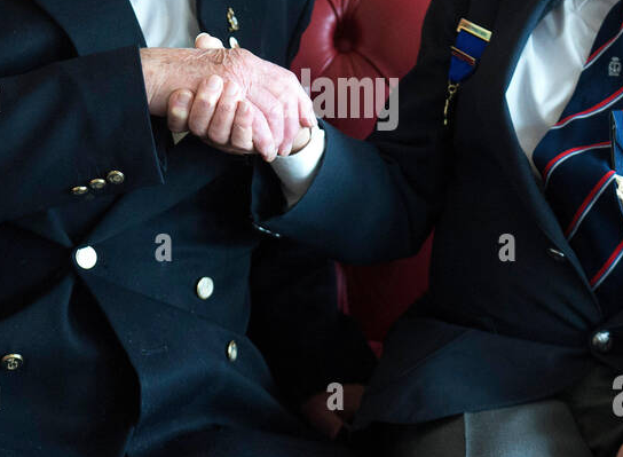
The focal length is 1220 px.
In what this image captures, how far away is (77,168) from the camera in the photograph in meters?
1.46

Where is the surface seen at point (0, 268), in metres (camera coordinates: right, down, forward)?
(-0.40, 0.05, 1.57)

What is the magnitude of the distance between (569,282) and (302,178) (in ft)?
1.23

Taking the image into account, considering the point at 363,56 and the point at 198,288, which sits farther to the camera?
the point at 363,56

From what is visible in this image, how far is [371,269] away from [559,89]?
556mm

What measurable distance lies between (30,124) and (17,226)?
6.8 inches

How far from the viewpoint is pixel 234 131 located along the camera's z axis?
147 centimetres

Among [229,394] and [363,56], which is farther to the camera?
[363,56]

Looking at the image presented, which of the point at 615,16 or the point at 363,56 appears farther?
the point at 363,56

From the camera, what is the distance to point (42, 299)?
1539 millimetres

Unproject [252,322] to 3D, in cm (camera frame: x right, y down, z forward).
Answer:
(-9, 14, 185)

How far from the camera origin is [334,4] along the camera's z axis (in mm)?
2112

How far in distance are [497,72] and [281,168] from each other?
12.8 inches

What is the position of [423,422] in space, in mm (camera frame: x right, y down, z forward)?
(146, 251, 1600)

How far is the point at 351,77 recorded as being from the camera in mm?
2094

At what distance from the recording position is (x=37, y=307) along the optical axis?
1538 millimetres

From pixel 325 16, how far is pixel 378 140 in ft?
1.34

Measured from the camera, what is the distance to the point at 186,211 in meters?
1.64

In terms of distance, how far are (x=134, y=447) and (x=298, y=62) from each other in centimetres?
82

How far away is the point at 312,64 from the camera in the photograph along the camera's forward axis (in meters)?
2.11

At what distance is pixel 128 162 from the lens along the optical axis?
1467 mm
